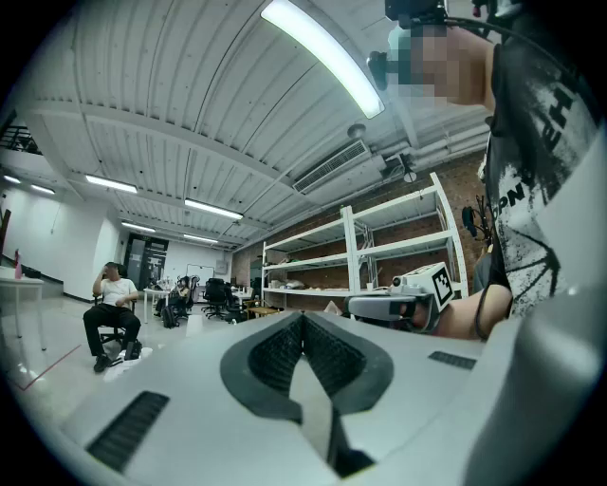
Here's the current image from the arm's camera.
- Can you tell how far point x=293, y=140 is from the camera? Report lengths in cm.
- ~168.7 centimetres.
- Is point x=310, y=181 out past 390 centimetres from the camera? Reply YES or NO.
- NO.
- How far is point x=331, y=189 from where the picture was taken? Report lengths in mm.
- ~2226 millimetres.
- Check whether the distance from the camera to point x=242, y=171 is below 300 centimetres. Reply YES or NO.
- YES.
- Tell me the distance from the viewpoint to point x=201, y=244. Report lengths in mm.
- ~5166 millimetres.
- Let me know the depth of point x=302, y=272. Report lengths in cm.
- ~294.5 centimetres.
